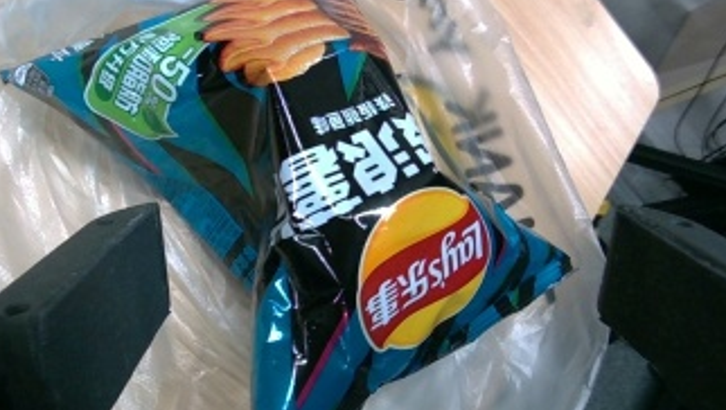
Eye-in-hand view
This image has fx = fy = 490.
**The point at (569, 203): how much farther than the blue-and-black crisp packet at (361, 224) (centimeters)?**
8.0 cm

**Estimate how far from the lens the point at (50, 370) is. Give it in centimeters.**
6.0 cm

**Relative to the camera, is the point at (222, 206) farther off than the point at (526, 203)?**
no

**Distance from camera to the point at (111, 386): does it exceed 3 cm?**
yes

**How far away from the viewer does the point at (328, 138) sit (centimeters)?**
15.8 cm

